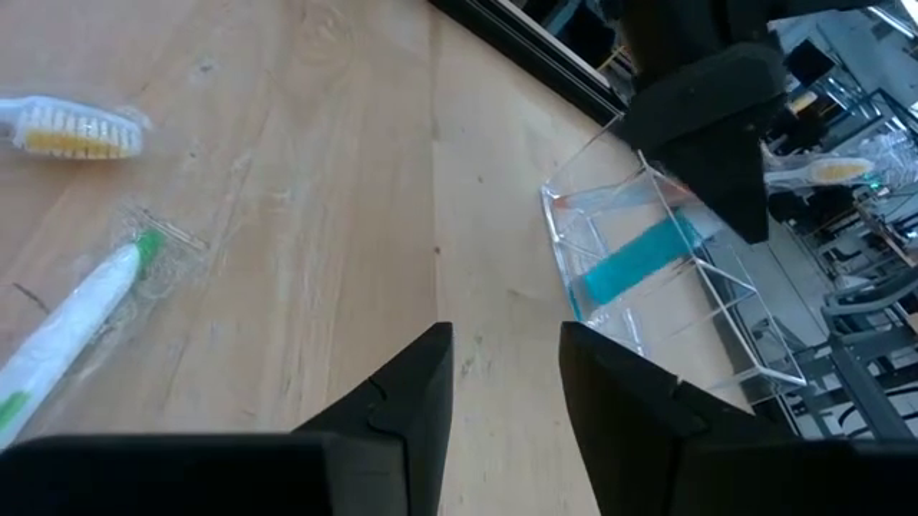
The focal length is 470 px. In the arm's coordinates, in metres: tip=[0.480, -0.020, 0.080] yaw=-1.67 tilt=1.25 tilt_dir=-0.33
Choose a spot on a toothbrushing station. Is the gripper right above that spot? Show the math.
Toothbrushing station: pixel (653, 265)
Spot straight below the gripper: (359, 456)
Error right in the picture ≈ 0.124 m
Error up in the picture ≈ 0.112 m
Picture right, in the arm's axes = (cos(yaw), sin(yaw)) = (cos(-1.67), sin(-1.67)) = (-0.099, -0.995)
Picture up, in the arm's axes = (-sin(yaw), cos(yaw)) = (0.995, -0.099)
Move = error right × picture right + error up × picture up = 0.124 × (-0.099, -0.995) + 0.112 × (0.995, -0.099) = (0.099, -0.134) m
Goal = tip + move = (0.480, -0.020) + (0.099, -0.134) = (0.579, -0.154) m
Length of the move = √(0.099² + (-0.134)²) = 0.167 m
Lined up (within 0.02 m)? 0.167 ≥ 0.02, so no
